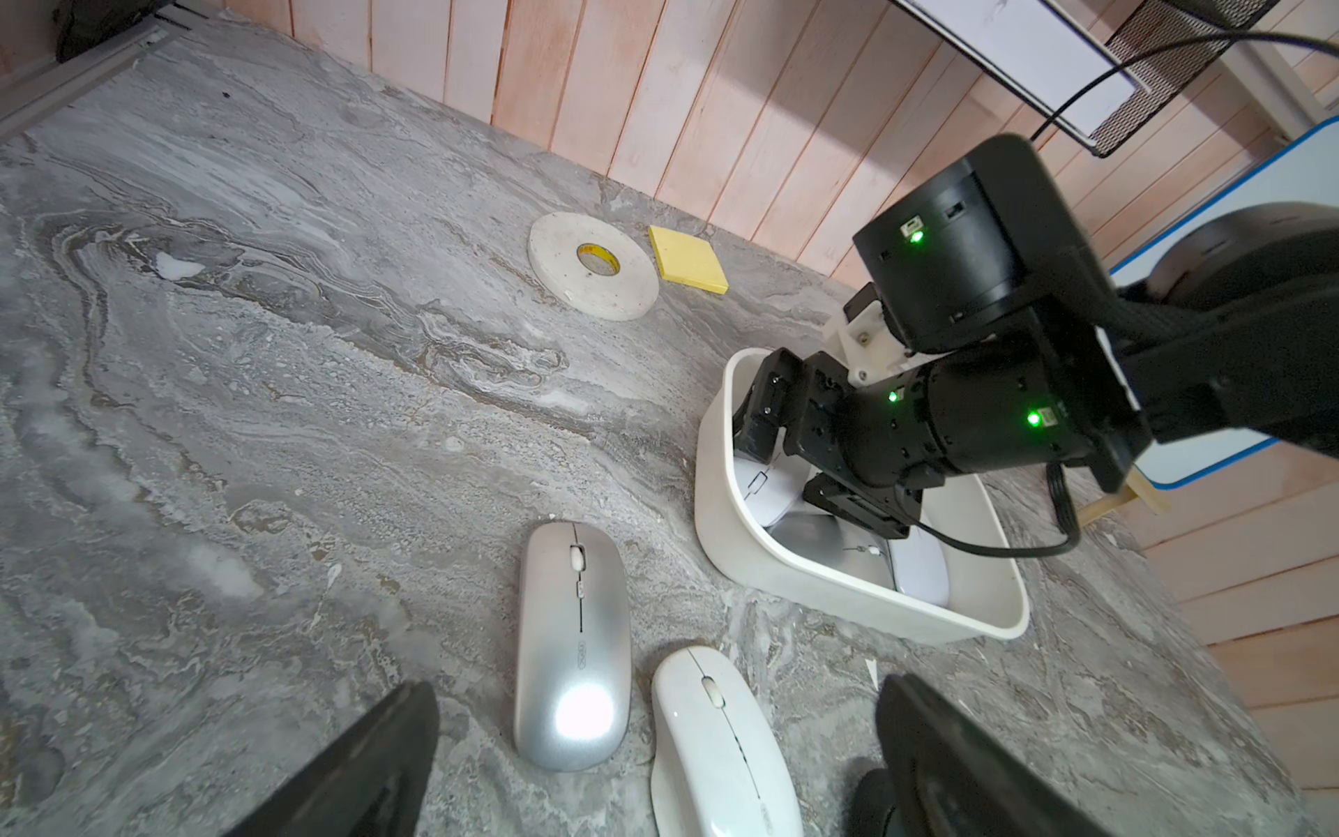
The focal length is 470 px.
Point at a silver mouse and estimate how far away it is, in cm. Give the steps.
Location: (574, 646)
Edges: (518, 644), (630, 649)
Apparent span = √((630 − 518)² + (649 − 644)²) = 112 px
Physical span ≈ 5.2 cm
Depth = focal length × physical span / apparent span = 470 × 5.2 / 112 = 21.8 cm
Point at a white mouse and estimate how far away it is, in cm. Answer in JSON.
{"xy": [722, 789], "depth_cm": 20.4}
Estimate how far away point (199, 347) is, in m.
0.247
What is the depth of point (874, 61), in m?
0.487
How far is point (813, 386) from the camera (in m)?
0.258
